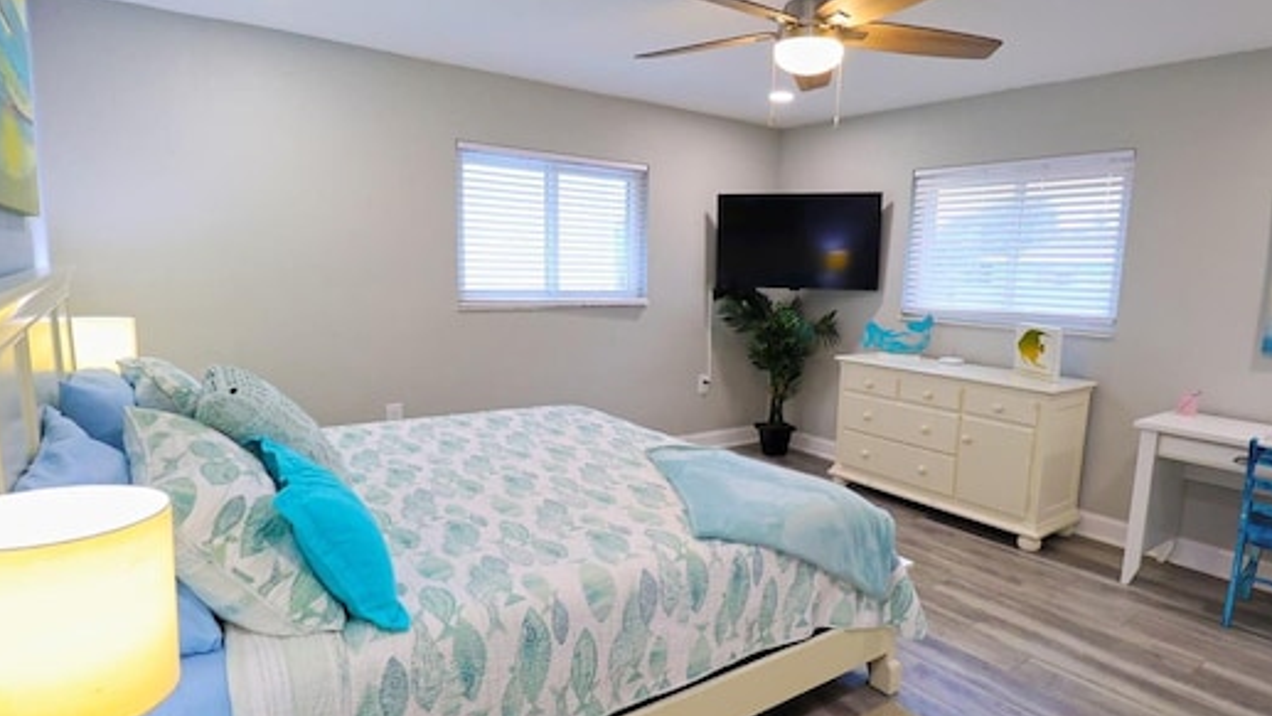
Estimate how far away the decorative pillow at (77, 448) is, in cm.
157.6
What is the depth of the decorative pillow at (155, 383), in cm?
187.7
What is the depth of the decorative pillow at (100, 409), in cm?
203.3
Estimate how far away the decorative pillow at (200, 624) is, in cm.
142.3
